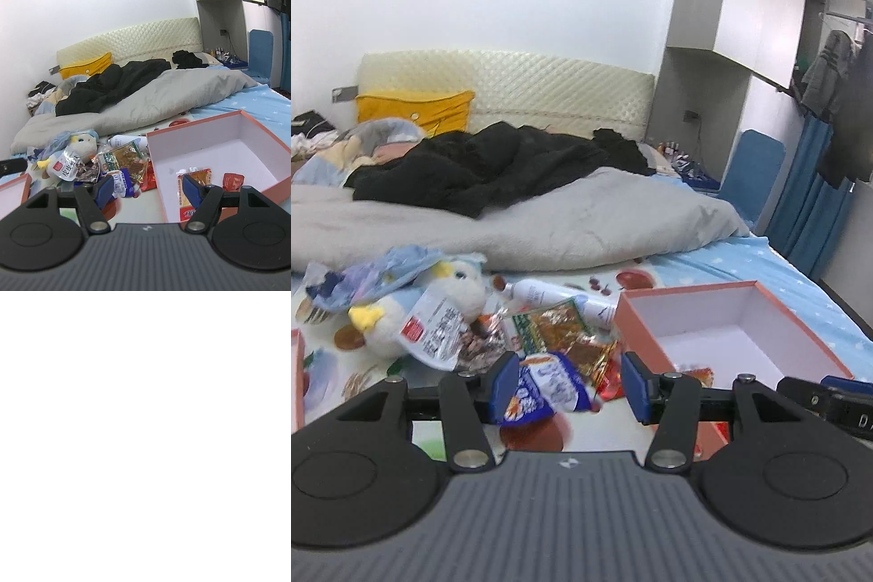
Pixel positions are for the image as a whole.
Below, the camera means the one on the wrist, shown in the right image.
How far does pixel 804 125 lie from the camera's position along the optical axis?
1914 millimetres

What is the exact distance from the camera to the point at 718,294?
626 millimetres

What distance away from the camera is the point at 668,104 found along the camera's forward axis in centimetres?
200.9

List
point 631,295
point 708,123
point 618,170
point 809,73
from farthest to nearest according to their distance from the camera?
point 708,123 → point 809,73 → point 618,170 → point 631,295

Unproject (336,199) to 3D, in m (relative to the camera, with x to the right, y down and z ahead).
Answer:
(-0.695, -0.257, 0.739)

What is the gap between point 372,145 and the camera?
1.109 m

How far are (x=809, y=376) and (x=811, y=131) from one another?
91.58 inches

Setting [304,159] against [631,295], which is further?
[304,159]

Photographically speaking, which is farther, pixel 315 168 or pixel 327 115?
pixel 327 115

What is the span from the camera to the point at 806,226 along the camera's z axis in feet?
6.899

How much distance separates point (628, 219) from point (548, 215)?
0.207 m

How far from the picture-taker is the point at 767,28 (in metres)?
1.354

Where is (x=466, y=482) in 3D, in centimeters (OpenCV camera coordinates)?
(-2.1, 3.6, 5.2)

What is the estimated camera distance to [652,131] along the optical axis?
2.097 metres

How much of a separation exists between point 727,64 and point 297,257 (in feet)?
7.669

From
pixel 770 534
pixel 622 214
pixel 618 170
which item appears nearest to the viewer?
pixel 770 534

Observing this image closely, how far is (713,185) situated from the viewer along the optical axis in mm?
2038

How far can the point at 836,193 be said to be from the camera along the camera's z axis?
1.835 metres

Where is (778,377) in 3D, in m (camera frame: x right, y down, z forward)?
(0.400, 0.178, 0.583)

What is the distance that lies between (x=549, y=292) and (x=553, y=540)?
1.874 feet

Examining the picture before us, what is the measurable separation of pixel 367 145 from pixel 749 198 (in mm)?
2075

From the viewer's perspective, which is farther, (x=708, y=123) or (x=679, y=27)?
(x=708, y=123)

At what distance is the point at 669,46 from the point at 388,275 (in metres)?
2.179
